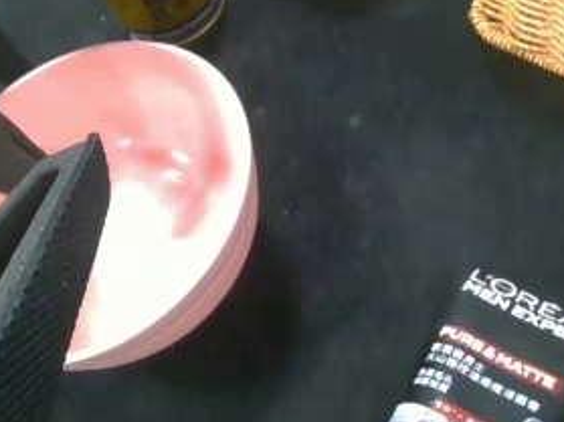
Quick sanity check: the tube at (492, 402) more than 9.8 cm out from the camera?
A. No B. Yes
B. Yes
Which of the two, the point at (524, 406) or the point at (554, 180), is further from the camera?
A. the point at (554, 180) B. the point at (524, 406)
A. the point at (554, 180)
Say the depth of the point at (106, 416).
A. 45 cm B. 19 cm C. 30 cm
C. 30 cm
Camera distance of the point at (348, 311)?
A. 184 cm B. 54 cm C. 99 cm D. 29 cm
D. 29 cm
What's the distance from my viewpoint to the point at (71, 79)?
A. 51 cm B. 31 cm C. 138 cm D. 84 cm
B. 31 cm
Compute the depth of the point at (298, 29) in camera coordinates.
A. 78 cm B. 38 cm C. 18 cm D. 161 cm
B. 38 cm
What's the camera's distance to the point at (308, 281)?
A. 30 cm B. 43 cm
A. 30 cm
